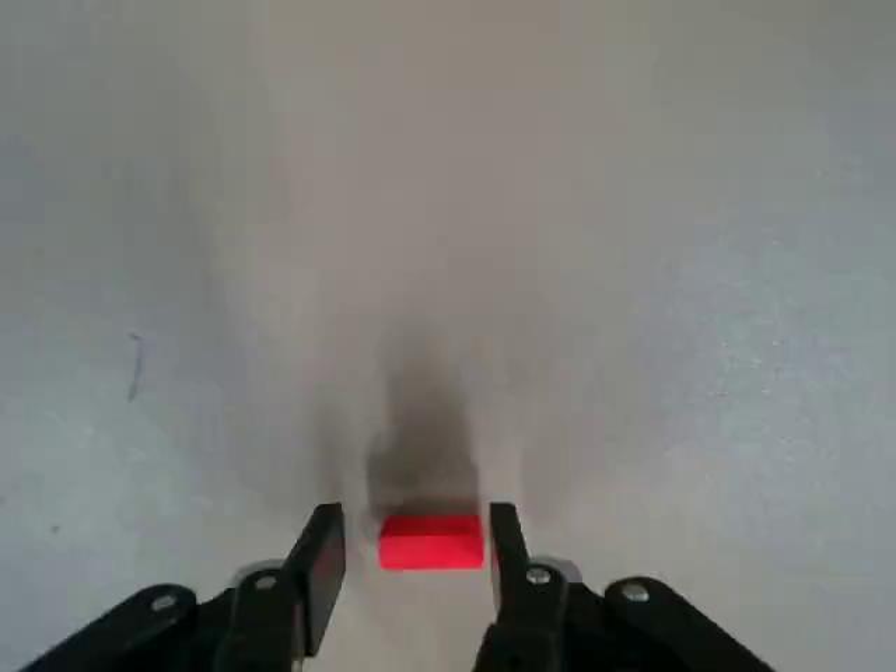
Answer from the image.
- TCP delta to the red block: 0.2 cm left, then 0.6 cm down, then 0.4 cm forward
